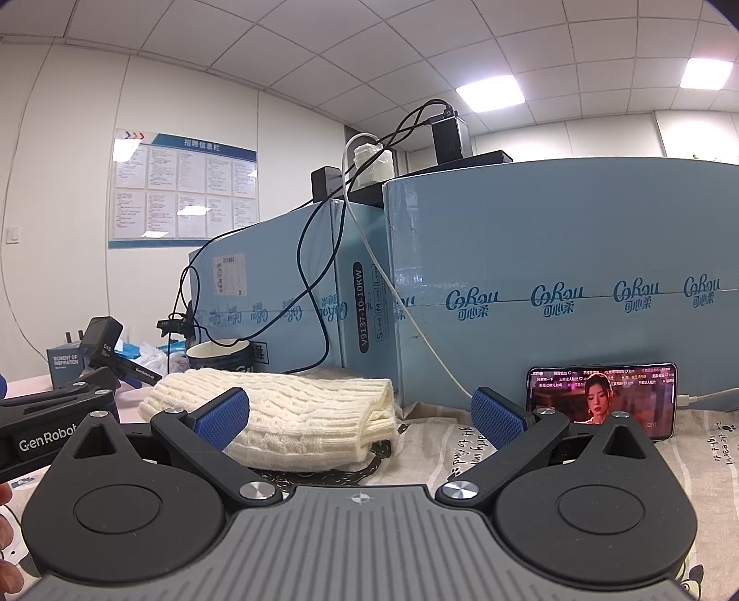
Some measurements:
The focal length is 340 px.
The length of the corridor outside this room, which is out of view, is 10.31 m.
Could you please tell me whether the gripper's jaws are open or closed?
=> They are open.
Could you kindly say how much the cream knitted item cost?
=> I'm sorry, but I can't tell its price from a photo.
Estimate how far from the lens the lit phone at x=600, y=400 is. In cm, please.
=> roughly 25.9 cm
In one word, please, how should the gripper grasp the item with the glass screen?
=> Gently
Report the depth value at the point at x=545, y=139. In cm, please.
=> roughly 315.9 cm
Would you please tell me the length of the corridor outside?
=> It is 10.31 m.
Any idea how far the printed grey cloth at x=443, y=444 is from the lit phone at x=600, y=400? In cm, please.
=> roughly 15.9 cm
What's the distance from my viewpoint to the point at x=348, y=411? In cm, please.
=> roughly 28.9 cm
